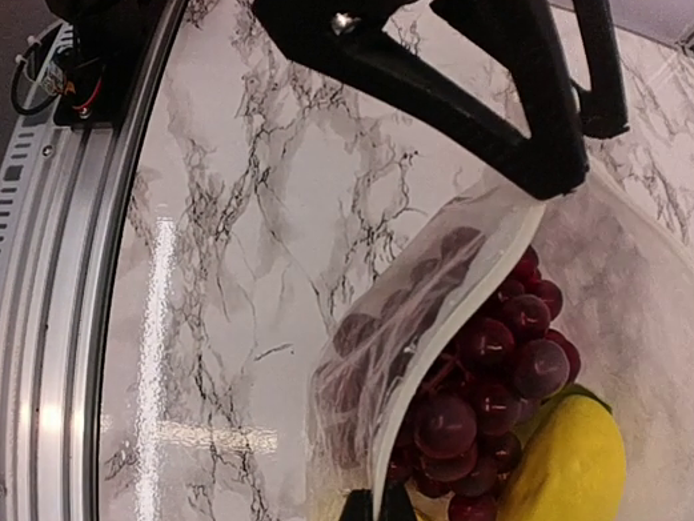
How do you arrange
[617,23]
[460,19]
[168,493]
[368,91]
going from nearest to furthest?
[368,91] → [460,19] → [168,493] → [617,23]

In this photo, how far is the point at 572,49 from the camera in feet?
1.446

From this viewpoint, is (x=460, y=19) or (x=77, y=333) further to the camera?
(x=77, y=333)

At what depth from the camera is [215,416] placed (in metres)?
0.285

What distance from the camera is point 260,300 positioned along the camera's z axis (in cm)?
31.4

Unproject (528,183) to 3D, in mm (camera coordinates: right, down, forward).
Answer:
(42, -18, 101)

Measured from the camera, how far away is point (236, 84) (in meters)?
0.371

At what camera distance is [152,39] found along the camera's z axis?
1.242 feet

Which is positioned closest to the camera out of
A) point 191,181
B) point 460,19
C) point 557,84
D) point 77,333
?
point 557,84

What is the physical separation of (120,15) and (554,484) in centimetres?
43.7

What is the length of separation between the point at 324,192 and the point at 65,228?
207 millimetres

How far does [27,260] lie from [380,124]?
1.012 ft

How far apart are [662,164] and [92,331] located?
1.818 ft

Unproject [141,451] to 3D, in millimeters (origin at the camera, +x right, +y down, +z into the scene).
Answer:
(-140, 127, 271)

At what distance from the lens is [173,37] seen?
38.4cm

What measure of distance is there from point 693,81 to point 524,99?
614mm

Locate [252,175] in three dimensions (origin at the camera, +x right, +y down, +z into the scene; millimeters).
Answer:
(-73, -65, 344)

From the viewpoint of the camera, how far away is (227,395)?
0.291 m

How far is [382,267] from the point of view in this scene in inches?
13.06

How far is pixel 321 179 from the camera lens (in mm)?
349

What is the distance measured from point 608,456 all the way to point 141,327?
0.953ft

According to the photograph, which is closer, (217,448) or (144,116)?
(217,448)

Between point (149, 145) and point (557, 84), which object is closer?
point (557, 84)
